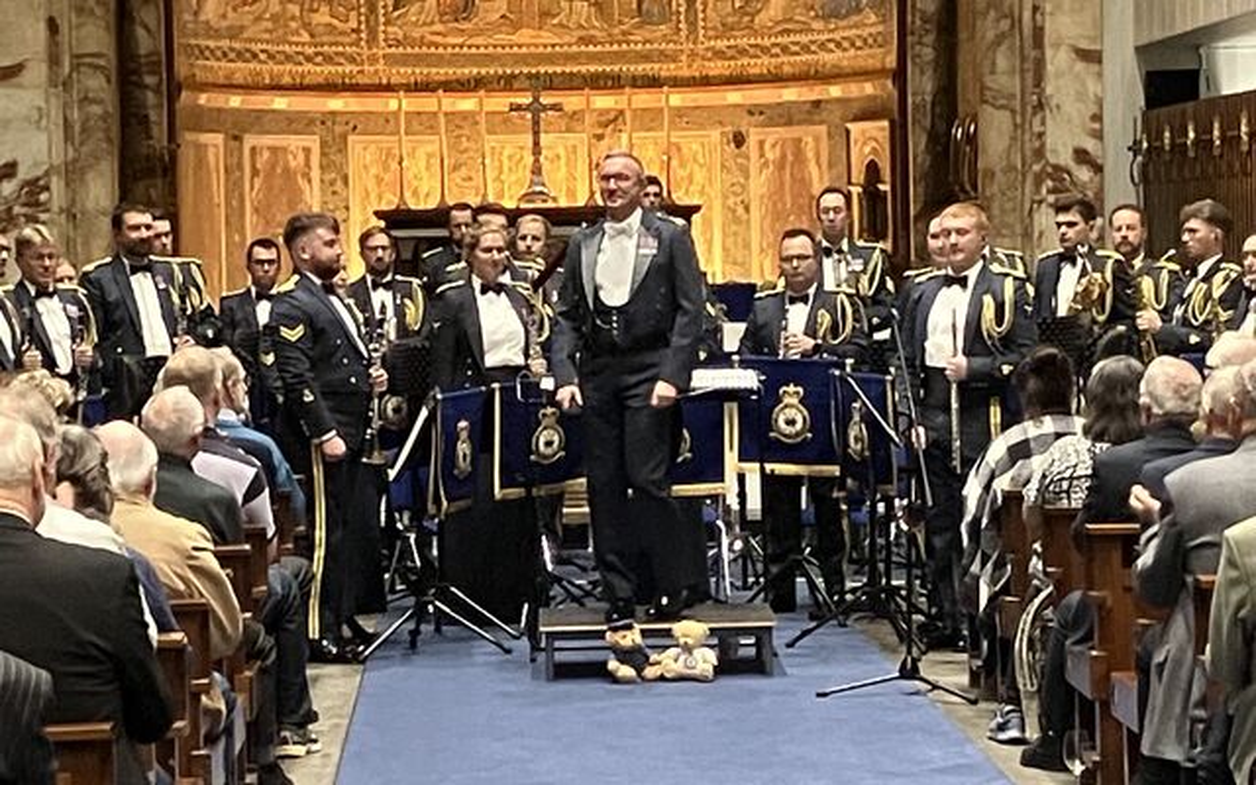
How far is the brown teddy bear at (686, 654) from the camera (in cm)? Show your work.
Endpoints: (653, 658), (718, 658)
Physical size ≈ 26.4 cm
Apparent size = 718 - 653 = 65 px
Focal length ≈ 2550 px
Depth = focal length × physical size / apparent size = 2550 × 26.4 / 65 = 1035.7 cm
